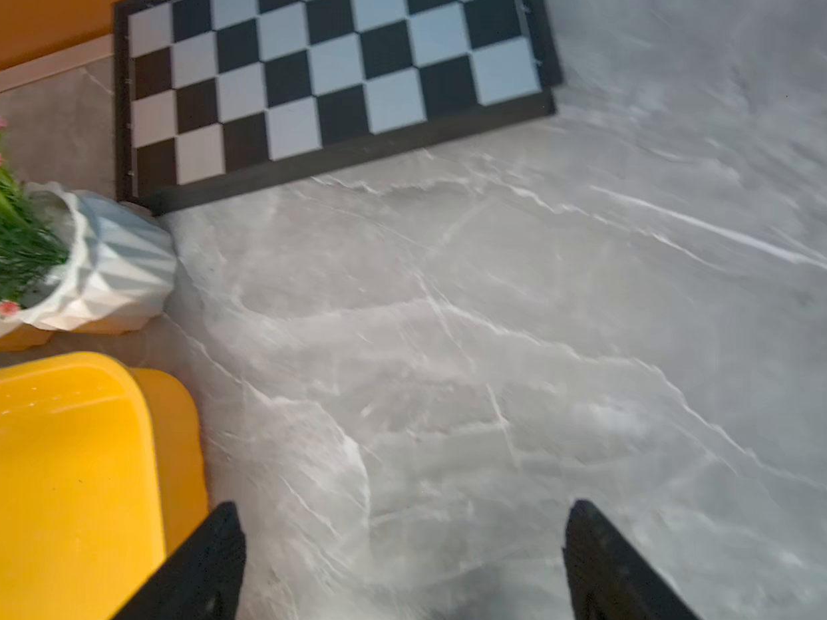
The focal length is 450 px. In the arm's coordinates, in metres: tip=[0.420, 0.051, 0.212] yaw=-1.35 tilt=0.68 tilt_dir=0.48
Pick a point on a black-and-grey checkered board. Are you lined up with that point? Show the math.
Black-and-grey checkered board: pixel (370, 37)
Going straight down, the gripper lands at: (469, 419)
Gap right in the picture ≈ -0.060 m
Gap up in the picture ≈ 0.235 m
Picture right, in the arm's axes = (cos(yaw), sin(yaw)) = (cos(-1.35), sin(-1.35)) = (0.219, -0.976)
Picture up, in the arm's axes = (-sin(yaw), cos(yaw)) = (0.976, 0.219)
Move = gap right × picture right + gap up × picture up = -0.060 × (0.219, -0.976) + 0.235 × (0.976, 0.219) = (0.216, 0.110) m
New position = tip + move = (0.420, 0.051) + (0.216, 0.110) = (0.636, 0.161) m
Distance to move = √(0.216² + 0.110²) = 0.242 m
Lined up (within 0.02 m)? 0.242 ≥ 0.02, so no
